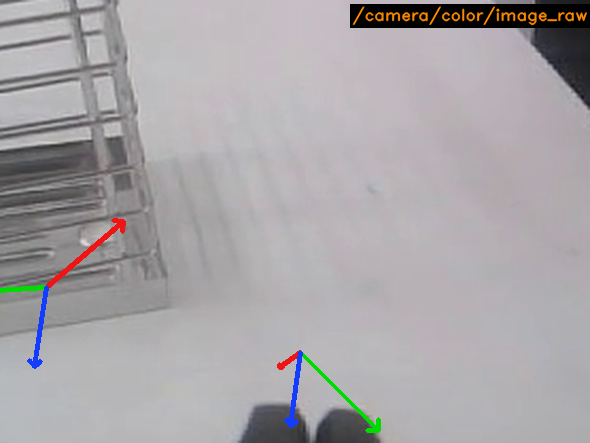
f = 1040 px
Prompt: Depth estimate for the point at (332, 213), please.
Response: 453 mm

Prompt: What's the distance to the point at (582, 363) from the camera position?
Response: 375 mm

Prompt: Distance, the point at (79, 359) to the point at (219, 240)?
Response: 84 mm

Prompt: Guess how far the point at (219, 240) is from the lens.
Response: 438 mm

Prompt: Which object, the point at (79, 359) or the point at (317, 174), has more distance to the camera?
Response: The point at (317, 174)

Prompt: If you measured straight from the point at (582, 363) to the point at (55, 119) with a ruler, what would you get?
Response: 280 mm

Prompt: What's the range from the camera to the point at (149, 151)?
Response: 495 mm

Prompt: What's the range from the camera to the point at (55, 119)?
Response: 515 mm

